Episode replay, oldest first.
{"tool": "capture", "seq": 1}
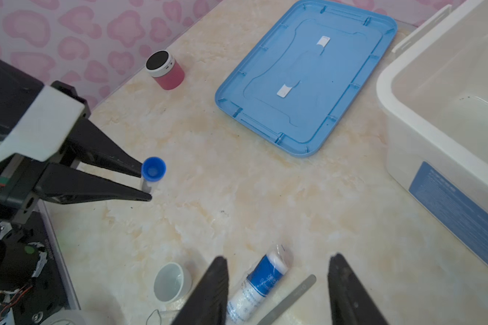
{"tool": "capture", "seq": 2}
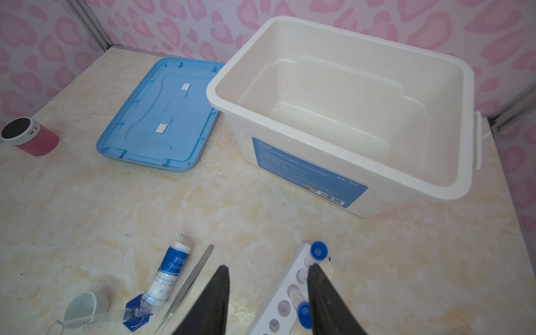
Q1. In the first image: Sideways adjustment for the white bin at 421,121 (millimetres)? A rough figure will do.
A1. right 123 mm

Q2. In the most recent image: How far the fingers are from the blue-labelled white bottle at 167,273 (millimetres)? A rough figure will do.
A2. ~263 mm

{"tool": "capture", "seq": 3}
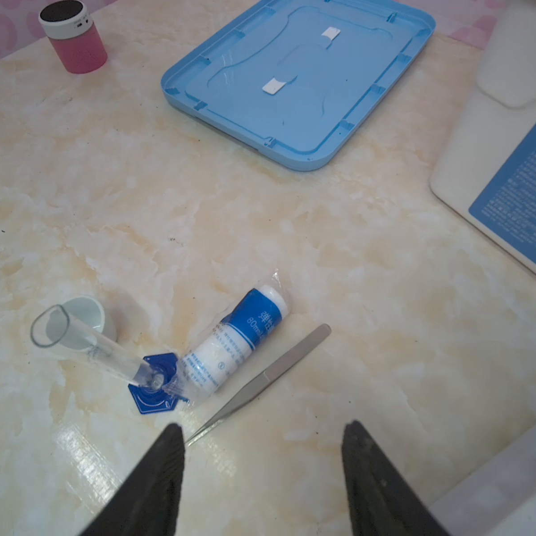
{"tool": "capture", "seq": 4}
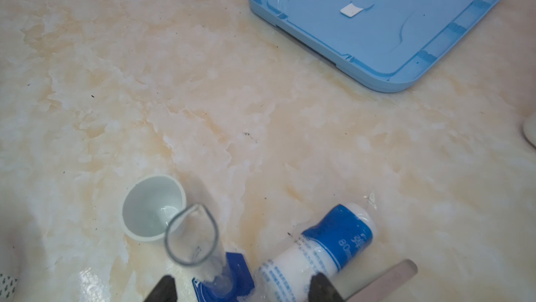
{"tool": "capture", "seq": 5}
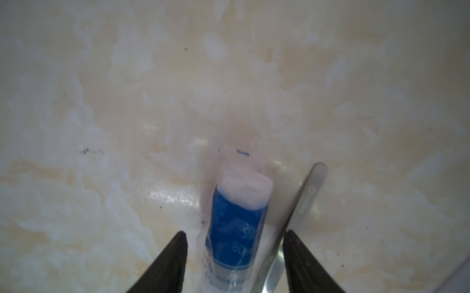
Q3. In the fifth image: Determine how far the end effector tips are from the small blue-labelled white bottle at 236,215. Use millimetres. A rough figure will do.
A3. ~20 mm

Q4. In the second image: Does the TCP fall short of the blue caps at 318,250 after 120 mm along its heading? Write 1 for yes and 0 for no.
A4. 0

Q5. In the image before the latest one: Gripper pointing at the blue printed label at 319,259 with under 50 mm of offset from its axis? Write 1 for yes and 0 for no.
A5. 0

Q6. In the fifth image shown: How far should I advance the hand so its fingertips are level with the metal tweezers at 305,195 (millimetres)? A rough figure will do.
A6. ~24 mm

